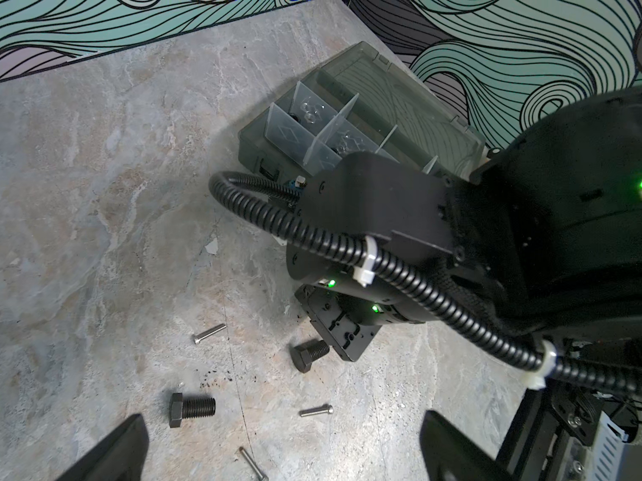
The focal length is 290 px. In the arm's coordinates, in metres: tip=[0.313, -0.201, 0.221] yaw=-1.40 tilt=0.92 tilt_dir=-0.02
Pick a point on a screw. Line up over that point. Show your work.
Screw: at (326, 408)
Going straight down, the gripper lands at: (233, 405)
Offset right in the picture ≈ 0.098 m
Offset up in the picture ≈ -0.004 m
Picture right, in the arm's axes = (cos(yaw), sin(yaw)) = (cos(-1.40), sin(-1.40)) = (0.170, -0.985)
Picture up, in the arm's axes = (-sin(yaw), cos(yaw)) = (0.985, 0.170)
Move = offset right * picture right + offset up * picture up = 0.098 * (0.170, -0.985) + (-0.004) * (0.985, 0.170) = (0.013, -0.097) m
Goal = tip + move = (0.313, -0.201) + (0.013, -0.097) = (0.326, -0.298) m
Length of the move = sqrt(0.013^2 + (-0.097)^2) = 0.098 m
Already lined up (within 0.02 m)? 0.098 >= 0.02, so no
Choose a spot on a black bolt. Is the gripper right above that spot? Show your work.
Black bolt: at (199, 407)
Going straight down, the gripper lands at: (233, 405)
Offset right in the picture ≈ -0.033 m
Offset up in the picture ≈ 0.000 m
Picture right, in the arm's axes = (cos(yaw), sin(yaw)) = (cos(-1.40), sin(-1.40)) = (0.170, -0.985)
Picture up, in the arm's axes = (-sin(yaw), cos(yaw)) = (0.985, 0.170)
Move = offset right * picture right + offset up * picture up = -0.033 * (0.170, -0.985) + 0.000 * (0.985, 0.170) = (-0.006, 0.033) m
Goal = tip + move = (0.313, -0.201) + (-0.006, 0.033) = (0.307, -0.168) m
Length of the move = sqrt((-0.006)^2 + 0.033^2) = 0.034 m
Lined up (within 0.02 m)? 0.034 >= 0.02, so no
